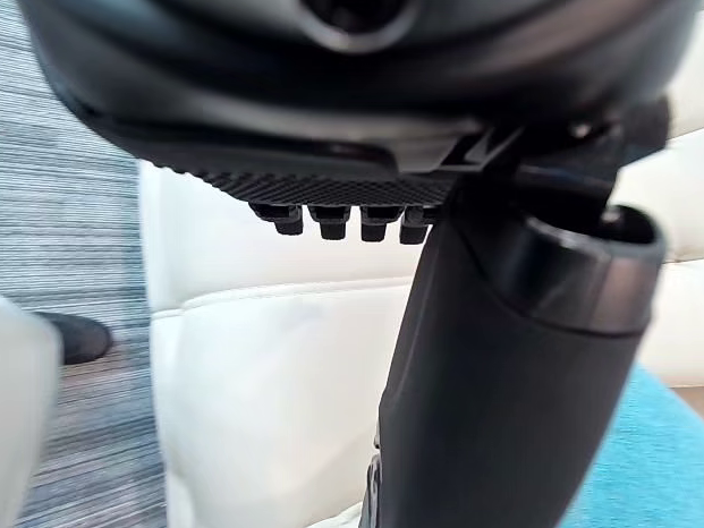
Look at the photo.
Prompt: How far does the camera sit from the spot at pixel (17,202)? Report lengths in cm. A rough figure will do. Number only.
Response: 53

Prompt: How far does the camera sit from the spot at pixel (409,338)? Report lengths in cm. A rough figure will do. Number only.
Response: 7

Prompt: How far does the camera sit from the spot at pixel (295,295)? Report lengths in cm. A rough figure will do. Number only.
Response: 31

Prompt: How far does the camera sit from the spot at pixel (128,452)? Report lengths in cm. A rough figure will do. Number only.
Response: 54

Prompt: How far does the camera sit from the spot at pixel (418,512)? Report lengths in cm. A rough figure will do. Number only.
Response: 7

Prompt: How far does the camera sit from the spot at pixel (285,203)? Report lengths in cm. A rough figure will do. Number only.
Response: 9

